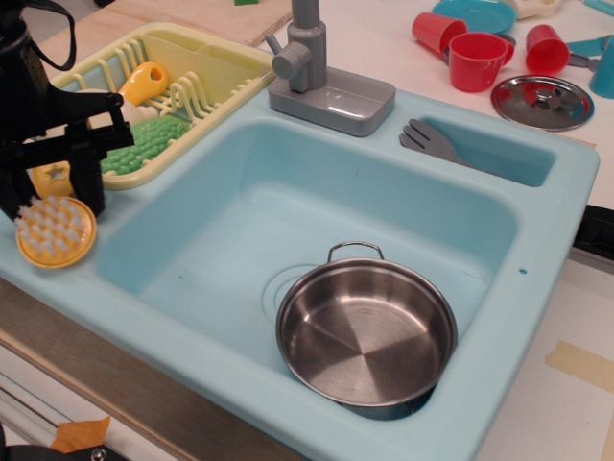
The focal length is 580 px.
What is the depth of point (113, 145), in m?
0.32
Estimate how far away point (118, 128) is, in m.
0.32
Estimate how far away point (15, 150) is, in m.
0.31
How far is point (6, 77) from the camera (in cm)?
27.4
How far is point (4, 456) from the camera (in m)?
0.26
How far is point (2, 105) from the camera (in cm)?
28.2
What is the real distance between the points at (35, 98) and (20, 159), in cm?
4.2
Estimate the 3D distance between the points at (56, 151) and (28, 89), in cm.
4.2
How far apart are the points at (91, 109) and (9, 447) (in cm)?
16.7
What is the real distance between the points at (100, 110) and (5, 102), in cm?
4.4
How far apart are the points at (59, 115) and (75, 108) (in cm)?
0.9
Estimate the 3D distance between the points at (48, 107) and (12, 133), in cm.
2.5
